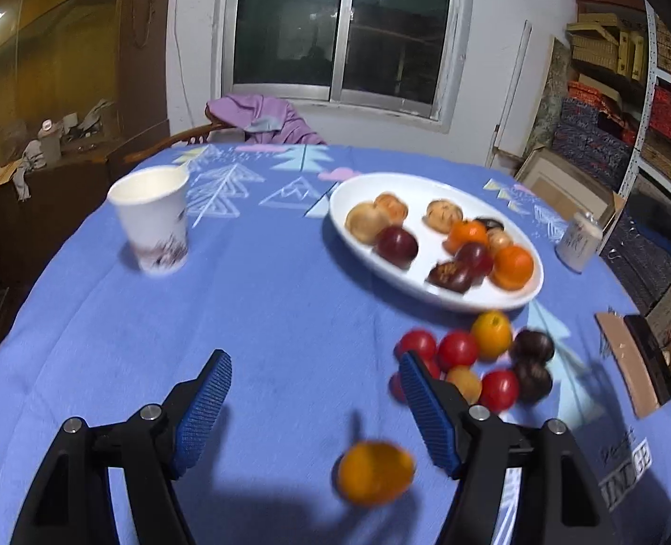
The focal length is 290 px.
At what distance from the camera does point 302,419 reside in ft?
0.519

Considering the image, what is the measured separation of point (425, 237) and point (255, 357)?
0.760ft

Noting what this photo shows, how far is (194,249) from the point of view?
26.6 centimetres

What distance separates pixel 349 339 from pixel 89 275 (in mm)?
251

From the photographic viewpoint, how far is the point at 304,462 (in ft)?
0.450

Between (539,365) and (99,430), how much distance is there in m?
0.270

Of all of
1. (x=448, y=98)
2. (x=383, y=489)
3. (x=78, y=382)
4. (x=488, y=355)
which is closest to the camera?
(x=383, y=489)

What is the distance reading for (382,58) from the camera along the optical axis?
3.710 feet

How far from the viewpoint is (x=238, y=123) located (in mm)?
927

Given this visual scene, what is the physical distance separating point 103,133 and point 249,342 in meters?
1.207

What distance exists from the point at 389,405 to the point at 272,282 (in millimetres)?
138

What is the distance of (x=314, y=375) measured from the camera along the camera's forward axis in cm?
18.3

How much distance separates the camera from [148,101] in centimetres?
85.2

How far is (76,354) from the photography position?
0.480 ft

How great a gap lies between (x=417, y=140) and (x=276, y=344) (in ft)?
4.570

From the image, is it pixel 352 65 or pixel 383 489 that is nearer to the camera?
pixel 383 489

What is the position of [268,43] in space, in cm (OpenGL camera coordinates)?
(-29.6, 110.9, -104.9)

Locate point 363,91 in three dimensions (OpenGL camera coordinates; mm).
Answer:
(154, 894, -1239)

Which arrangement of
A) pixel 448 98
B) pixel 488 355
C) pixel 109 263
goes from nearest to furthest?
pixel 488 355 < pixel 109 263 < pixel 448 98

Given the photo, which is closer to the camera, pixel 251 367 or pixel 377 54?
pixel 251 367

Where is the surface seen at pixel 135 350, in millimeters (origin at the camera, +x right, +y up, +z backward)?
(-142, -56, -167)

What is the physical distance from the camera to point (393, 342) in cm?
21.3

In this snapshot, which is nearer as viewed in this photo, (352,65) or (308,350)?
(308,350)
